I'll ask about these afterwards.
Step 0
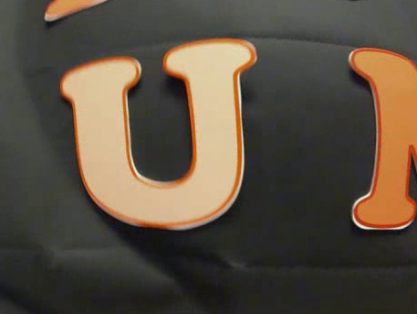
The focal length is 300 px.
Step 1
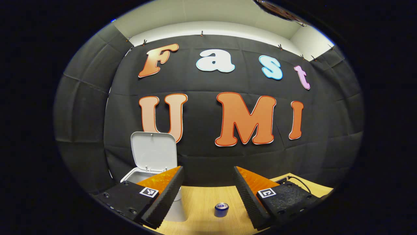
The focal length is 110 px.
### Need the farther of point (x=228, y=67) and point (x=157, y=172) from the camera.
point (x=228, y=67)

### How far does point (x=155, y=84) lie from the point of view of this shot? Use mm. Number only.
614

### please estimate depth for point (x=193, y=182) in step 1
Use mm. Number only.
610

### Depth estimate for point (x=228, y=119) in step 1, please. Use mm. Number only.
581

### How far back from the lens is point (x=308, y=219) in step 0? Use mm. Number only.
460

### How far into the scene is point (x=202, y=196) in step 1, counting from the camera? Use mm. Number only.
538

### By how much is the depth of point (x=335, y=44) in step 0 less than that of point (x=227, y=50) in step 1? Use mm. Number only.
156

